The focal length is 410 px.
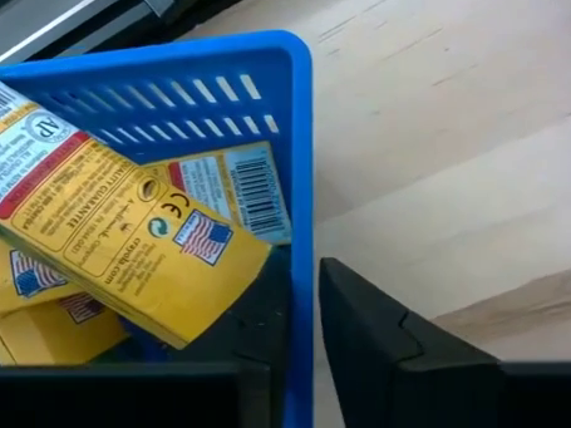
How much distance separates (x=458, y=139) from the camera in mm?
148

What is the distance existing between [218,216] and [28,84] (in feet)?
0.222

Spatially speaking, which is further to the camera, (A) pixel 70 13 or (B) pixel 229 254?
(A) pixel 70 13

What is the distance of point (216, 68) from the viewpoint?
0.106 meters

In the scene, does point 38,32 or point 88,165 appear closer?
point 88,165

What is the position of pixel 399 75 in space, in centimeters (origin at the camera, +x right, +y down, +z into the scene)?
(4.3, -5.2, 15.4)

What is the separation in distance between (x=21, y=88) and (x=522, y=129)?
0.163m

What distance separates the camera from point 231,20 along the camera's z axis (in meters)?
0.171

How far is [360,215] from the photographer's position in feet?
0.506

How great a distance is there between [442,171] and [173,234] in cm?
9.7

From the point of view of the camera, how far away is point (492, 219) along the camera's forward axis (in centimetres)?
14.3

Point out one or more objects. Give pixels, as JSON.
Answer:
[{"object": "blue slotted plastic bin", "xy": [295, 177]}]

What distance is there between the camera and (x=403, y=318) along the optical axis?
0.242ft

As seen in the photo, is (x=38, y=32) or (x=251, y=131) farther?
(x=38, y=32)

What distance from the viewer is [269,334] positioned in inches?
2.64

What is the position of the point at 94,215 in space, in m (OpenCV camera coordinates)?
(-0.050, 0.000, 0.106)

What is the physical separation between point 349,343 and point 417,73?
0.111 meters

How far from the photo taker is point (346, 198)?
0.512ft
